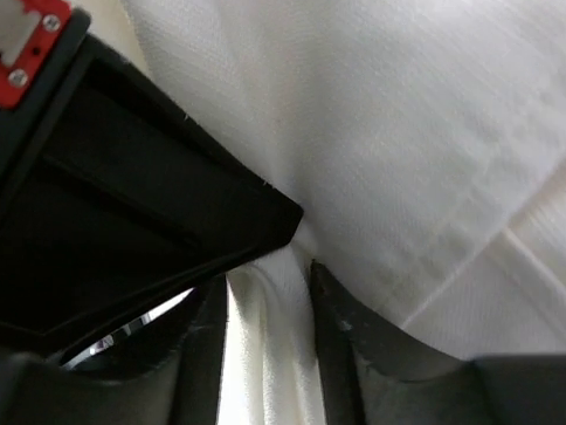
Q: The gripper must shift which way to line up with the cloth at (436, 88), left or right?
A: right
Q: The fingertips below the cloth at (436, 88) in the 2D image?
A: yes
